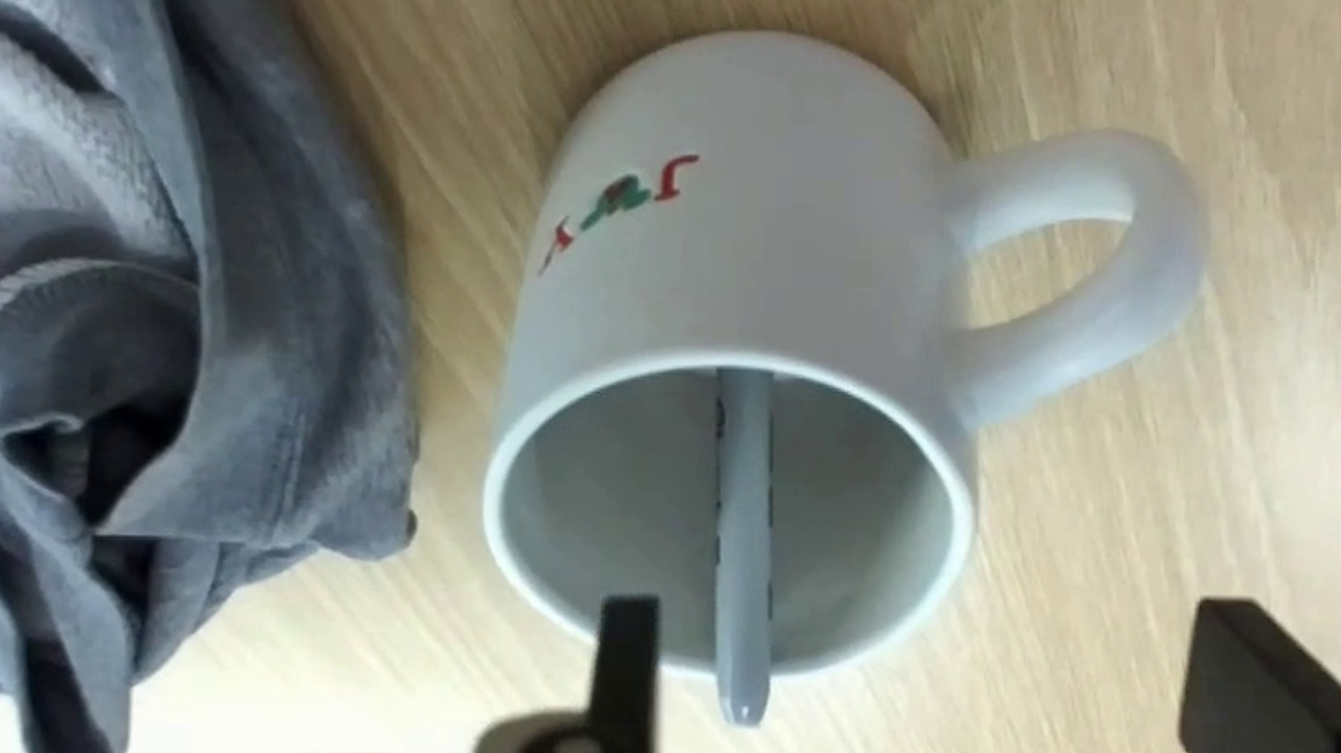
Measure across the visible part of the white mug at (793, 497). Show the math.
True size ≈ 13.2 cm
Endpoints: (727, 718), (913, 98)
Size in pixels = √((913 - 727)² + (718 - 98)²) = 647 px
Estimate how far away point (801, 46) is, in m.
0.255
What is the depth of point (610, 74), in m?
0.274
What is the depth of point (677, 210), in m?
0.224
